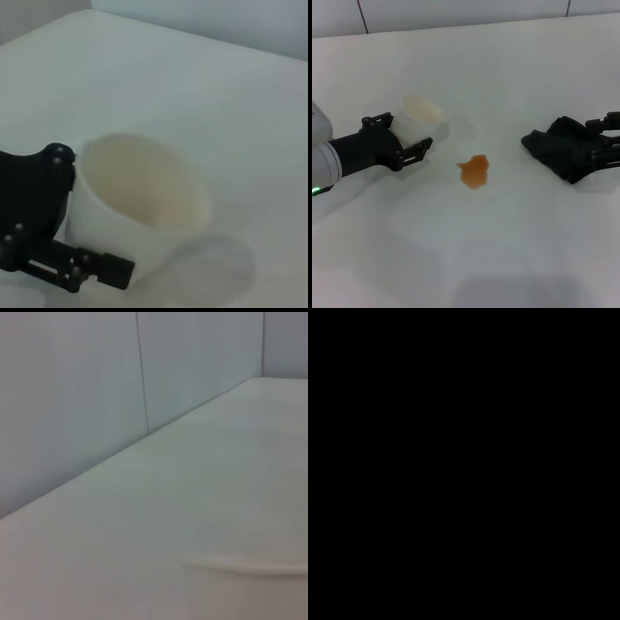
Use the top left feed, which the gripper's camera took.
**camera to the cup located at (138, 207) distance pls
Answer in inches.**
approx. 16.9 inches

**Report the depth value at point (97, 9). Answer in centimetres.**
approx. 91.7 centimetres

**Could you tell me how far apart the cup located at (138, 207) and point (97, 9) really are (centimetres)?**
approx. 54.0 centimetres

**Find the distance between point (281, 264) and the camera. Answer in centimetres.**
approx. 43.3 centimetres

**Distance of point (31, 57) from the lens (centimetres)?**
approx. 83.3 centimetres

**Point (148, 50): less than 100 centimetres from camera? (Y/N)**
Y

